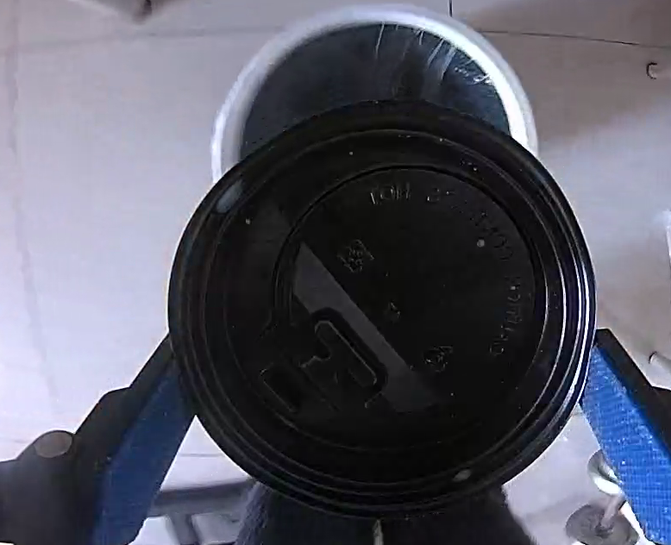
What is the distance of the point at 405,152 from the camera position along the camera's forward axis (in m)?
0.097

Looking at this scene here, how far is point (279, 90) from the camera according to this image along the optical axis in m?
0.422

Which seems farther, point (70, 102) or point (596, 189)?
point (596, 189)

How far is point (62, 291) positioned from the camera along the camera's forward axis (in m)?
0.671

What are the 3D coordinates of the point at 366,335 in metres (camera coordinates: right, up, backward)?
(0.006, -0.012, -0.102)

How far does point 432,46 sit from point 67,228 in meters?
0.525

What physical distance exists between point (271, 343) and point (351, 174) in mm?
37

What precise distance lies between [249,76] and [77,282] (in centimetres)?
45.2

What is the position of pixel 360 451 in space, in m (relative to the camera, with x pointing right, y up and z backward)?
(0.004, -0.037, -0.104)

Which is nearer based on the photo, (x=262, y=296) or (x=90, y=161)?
(x=262, y=296)

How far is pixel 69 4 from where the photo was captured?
56.1 cm

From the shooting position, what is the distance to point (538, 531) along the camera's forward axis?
2.863 ft

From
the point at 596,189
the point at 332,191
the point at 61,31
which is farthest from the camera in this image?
the point at 596,189

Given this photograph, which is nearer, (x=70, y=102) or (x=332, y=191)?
(x=332, y=191)

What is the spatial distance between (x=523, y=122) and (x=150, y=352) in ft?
1.860

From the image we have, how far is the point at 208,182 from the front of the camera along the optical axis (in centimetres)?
64.4

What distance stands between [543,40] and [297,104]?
37.3 cm

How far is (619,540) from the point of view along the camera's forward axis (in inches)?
30.30

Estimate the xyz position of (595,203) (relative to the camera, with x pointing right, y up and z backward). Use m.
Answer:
(0.376, 0.092, -0.697)

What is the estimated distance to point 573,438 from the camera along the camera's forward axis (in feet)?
2.666

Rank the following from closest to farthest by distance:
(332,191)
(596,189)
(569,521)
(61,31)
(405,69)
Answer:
(332,191) < (405,69) < (61,31) < (596,189) < (569,521)

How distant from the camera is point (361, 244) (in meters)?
0.100
